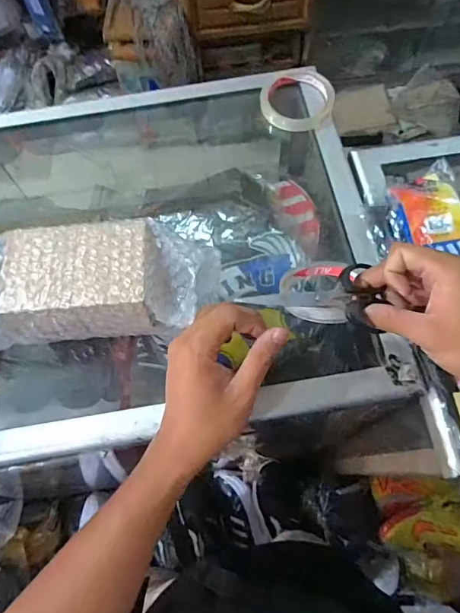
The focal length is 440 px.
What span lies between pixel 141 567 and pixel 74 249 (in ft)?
0.886

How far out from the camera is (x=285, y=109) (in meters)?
0.598

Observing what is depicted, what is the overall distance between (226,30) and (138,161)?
96.2 centimetres

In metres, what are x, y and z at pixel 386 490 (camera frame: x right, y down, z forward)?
(0.341, 0.398, 0.980)

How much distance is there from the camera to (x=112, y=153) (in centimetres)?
215.6

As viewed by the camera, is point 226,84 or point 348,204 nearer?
point 348,204

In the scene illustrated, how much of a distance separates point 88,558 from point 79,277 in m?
0.220

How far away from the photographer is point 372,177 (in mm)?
518

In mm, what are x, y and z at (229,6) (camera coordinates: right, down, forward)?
(-3, -942, 1333)

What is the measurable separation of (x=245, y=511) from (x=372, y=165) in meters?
0.841

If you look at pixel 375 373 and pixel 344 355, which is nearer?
pixel 375 373

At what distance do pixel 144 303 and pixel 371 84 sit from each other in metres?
1.763

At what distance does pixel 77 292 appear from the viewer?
37.5cm

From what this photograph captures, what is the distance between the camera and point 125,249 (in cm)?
38.5

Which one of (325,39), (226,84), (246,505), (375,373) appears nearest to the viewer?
(375,373)

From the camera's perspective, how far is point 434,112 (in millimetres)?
1712

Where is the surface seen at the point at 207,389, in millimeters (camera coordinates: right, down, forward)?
(-17, 64, 347)

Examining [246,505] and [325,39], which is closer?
[246,505]

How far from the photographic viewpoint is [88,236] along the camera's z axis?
394 mm

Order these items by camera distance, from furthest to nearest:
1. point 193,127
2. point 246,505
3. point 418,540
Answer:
point 193,127
point 246,505
point 418,540

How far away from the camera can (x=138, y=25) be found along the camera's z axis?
1.349 metres

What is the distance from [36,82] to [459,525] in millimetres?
1945

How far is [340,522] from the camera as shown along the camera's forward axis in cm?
98.0
